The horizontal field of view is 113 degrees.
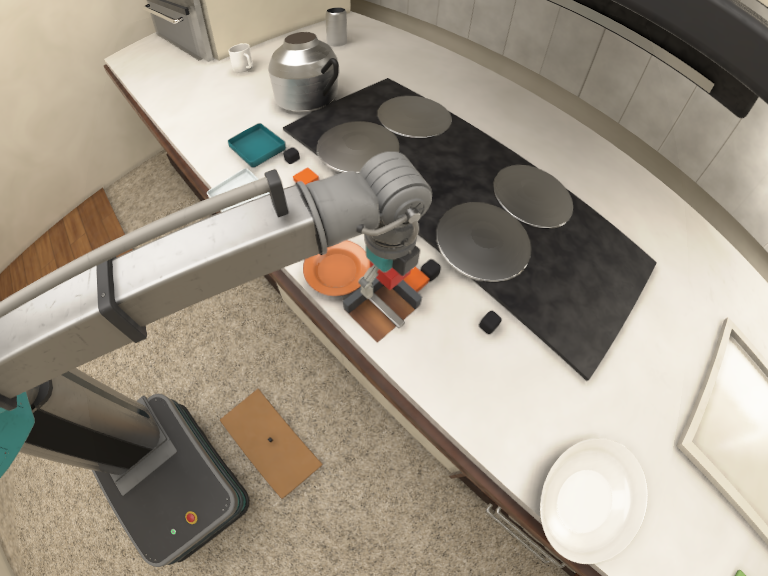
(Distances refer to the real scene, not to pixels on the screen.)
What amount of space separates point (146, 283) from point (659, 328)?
3.367 ft

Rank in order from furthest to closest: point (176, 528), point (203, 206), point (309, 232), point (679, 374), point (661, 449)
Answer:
point (176, 528)
point (679, 374)
point (661, 449)
point (309, 232)
point (203, 206)

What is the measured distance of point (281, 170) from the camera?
0.988 meters

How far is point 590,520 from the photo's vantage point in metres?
0.571

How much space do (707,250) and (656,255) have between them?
266 millimetres

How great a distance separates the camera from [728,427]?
647mm

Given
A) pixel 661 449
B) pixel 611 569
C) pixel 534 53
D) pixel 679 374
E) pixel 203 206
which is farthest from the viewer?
pixel 534 53

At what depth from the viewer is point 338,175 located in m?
0.398

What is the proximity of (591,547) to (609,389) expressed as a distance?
1.095 ft

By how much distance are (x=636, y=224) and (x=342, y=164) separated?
85.6 centimetres

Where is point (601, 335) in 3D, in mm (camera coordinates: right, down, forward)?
(480, 105, 760)

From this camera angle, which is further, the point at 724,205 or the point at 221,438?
the point at 221,438

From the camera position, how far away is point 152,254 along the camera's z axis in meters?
0.342

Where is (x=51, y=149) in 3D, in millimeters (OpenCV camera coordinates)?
(-2099, -874, 1699)

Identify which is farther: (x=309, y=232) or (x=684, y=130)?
(x=684, y=130)

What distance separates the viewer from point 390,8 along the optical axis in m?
1.725

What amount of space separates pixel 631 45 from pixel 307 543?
2275 mm

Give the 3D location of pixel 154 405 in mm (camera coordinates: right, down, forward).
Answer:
(-892, 457, 1278)

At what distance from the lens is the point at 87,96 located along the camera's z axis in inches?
66.44

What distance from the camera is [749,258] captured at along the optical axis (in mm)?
1130

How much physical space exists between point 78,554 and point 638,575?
2151 millimetres

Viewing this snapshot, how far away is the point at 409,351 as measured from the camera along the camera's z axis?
0.748 metres

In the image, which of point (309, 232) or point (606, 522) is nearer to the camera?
point (309, 232)
